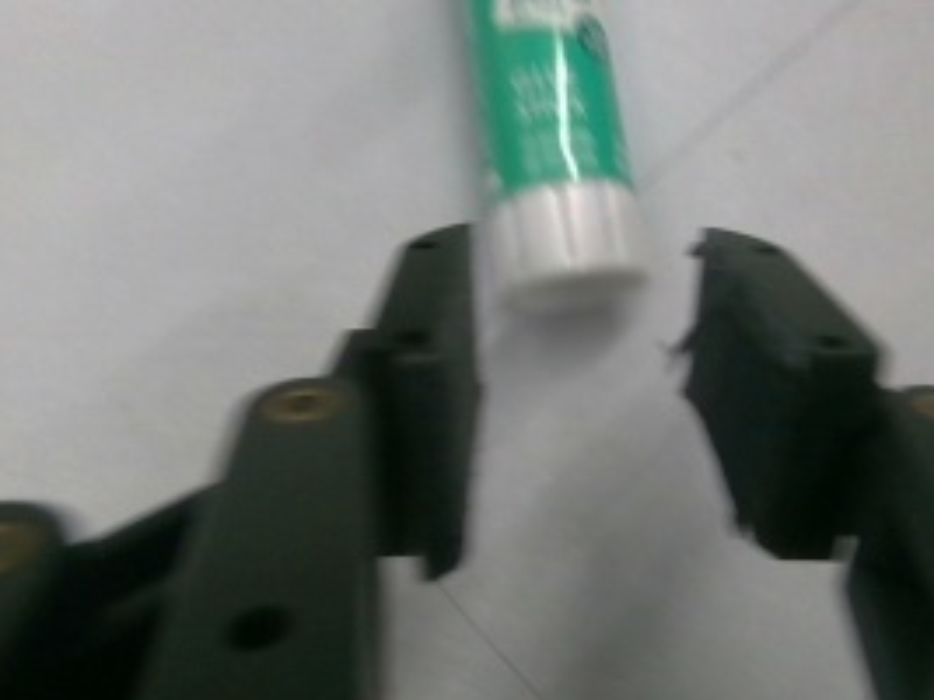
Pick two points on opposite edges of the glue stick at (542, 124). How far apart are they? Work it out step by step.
Physical size ≈ 2.2 cm
Opposite edges: (483, 129), (619, 119)
Size in pixels = √((619 - 483)² + (129 - 119)²) = 136 px
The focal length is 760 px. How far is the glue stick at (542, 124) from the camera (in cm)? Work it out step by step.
Distance = focal length × physical size / size in pixels = 760 × 2.2 / 136 = 12.3 cm
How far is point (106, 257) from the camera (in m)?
0.13
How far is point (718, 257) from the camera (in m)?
0.10
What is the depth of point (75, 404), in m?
0.13
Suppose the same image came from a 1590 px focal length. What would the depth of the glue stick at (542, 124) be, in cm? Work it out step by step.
Distance = focal length × physical size / size in pixels = 1590 × 2.2 / 136 = 25.7 cm
